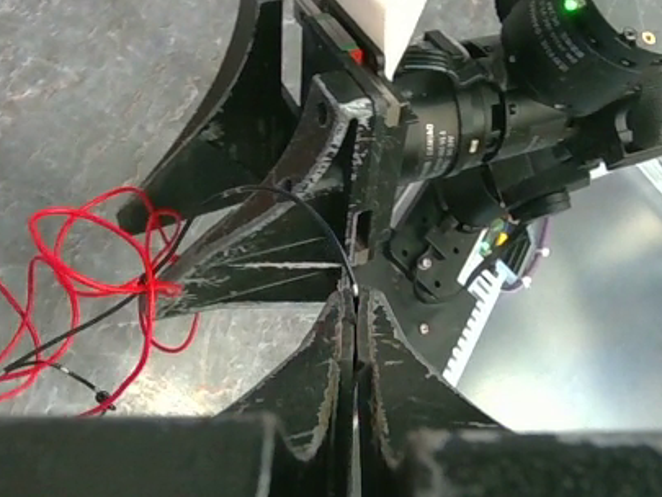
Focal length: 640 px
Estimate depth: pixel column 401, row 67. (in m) 0.254
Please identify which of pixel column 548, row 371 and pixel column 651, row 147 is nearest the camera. pixel column 651, row 147
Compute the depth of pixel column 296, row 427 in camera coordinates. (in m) 0.075
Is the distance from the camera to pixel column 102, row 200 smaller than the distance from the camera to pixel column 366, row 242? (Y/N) N
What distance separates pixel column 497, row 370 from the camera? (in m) 0.558
